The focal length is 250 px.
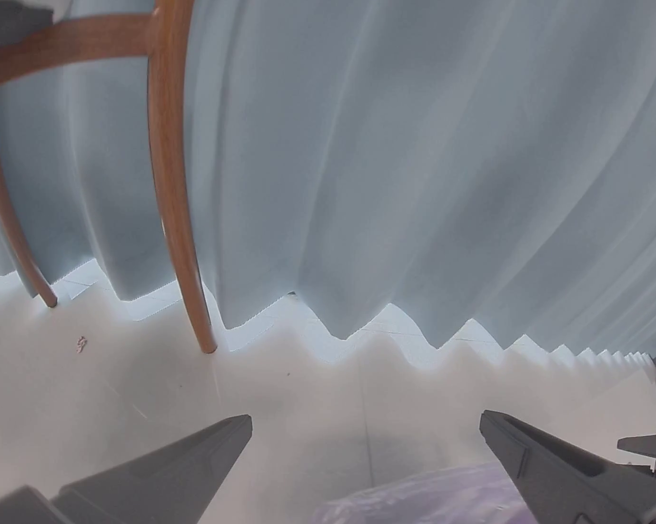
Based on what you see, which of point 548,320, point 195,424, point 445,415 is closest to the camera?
point 195,424

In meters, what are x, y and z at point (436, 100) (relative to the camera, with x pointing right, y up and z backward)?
(0.096, 0.156, -0.200)

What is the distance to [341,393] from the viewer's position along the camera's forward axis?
1.180ft

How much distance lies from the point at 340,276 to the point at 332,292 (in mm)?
34

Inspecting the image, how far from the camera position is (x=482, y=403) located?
39.7cm

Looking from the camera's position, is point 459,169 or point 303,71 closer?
point 303,71

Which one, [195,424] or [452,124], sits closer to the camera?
[452,124]

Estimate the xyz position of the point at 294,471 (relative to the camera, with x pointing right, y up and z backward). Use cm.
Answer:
(-5.3, -27.0, -25.4)

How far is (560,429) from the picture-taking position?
0.354 m

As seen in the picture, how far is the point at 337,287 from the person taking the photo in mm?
358

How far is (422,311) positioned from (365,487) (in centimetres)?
31.9

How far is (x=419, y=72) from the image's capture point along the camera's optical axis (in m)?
0.202

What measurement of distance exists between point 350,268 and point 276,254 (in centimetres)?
10.8

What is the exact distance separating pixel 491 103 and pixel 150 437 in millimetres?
598

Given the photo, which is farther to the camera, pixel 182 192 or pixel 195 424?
pixel 195 424

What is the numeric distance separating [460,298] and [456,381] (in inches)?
7.49

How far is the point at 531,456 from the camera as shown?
4.7 cm

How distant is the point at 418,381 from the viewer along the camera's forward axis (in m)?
0.407

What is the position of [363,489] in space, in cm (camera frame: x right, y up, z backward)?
(3.9, -30.4, -24.6)

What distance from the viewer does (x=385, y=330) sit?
0.488 meters

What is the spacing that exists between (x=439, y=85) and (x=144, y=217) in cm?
40.2

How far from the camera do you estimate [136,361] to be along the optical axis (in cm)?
31.5

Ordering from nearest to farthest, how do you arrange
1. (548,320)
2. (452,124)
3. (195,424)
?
(452,124) → (195,424) → (548,320)
